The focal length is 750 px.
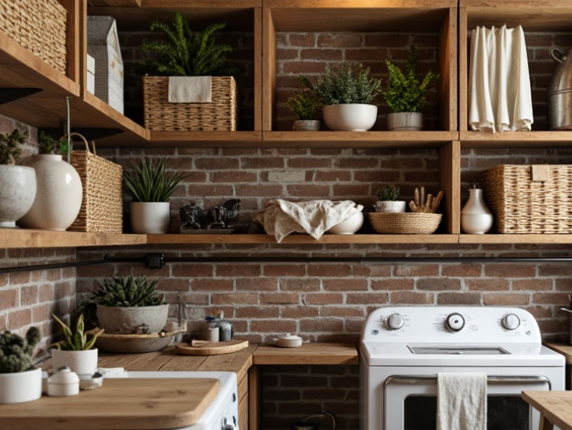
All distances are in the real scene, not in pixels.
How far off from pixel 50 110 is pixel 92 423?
48.9 inches

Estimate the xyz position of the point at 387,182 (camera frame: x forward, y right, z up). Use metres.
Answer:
(3.67, 0.50, 0.16)

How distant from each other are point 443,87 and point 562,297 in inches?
46.1

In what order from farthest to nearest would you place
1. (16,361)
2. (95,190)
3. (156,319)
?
(156,319)
(95,190)
(16,361)

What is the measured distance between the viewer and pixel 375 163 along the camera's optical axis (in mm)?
3664

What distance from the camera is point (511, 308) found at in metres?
3.45

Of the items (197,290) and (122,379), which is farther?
(197,290)

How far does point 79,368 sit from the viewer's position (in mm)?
2156

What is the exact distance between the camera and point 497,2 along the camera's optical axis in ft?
10.8

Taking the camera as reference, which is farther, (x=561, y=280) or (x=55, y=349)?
(x=561, y=280)

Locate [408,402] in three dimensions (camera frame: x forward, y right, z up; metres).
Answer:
(3.13, 0.52, -0.79)

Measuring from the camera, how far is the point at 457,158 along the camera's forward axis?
3.32 meters

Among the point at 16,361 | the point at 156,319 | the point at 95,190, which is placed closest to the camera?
the point at 16,361

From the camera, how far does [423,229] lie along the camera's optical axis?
333 cm

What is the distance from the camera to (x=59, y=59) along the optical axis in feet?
7.22

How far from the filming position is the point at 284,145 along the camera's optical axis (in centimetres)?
359

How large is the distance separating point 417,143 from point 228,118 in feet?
2.85

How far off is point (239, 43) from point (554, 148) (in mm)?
1622

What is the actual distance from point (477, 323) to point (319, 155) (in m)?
1.09

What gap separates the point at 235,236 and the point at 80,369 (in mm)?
1345

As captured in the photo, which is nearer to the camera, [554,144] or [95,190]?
[95,190]

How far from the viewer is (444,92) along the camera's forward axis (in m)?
3.42

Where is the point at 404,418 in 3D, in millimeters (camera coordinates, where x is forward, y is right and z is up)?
(3114, 496, -849)
